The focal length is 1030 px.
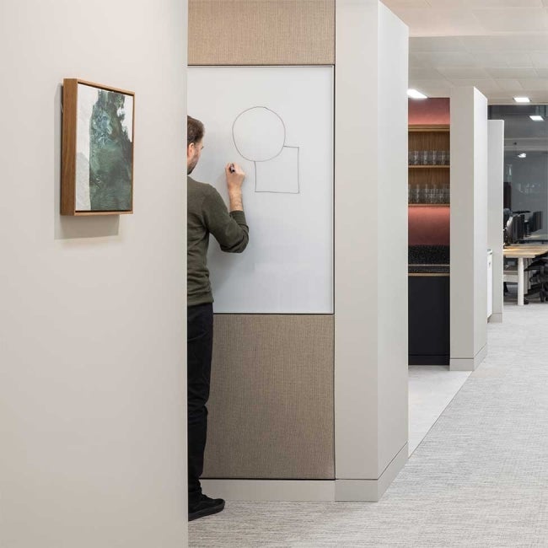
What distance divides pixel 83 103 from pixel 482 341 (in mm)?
8372

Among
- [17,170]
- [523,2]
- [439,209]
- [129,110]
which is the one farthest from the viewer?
[439,209]

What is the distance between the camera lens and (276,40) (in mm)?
5023

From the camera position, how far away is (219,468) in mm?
5148

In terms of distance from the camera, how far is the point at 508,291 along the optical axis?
1878 cm

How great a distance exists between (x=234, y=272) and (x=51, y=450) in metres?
2.76

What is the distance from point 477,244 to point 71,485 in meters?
7.79

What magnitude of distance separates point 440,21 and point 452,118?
59.4 inches

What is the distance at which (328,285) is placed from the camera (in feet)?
16.7

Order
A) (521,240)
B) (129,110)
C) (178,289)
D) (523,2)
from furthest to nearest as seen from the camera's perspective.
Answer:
1. (521,240)
2. (523,2)
3. (178,289)
4. (129,110)

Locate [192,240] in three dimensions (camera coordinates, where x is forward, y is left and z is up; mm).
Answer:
(4707, 370, 152)

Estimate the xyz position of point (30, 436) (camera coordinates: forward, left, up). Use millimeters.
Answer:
(2328, 548, -365)

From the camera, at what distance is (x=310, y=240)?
5098 millimetres

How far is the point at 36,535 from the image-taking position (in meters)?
2.38

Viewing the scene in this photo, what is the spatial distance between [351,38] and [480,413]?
355cm

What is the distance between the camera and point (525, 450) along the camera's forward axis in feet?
20.7

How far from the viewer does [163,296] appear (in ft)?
10.4

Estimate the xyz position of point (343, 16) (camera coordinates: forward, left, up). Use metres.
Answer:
(4.98, -0.33, 1.24)

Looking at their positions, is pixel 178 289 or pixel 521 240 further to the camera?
pixel 521 240

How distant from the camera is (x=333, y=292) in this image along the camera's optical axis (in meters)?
5.09

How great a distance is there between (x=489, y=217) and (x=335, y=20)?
9853mm

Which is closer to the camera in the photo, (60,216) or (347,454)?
(60,216)

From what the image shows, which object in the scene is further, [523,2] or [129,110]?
[523,2]
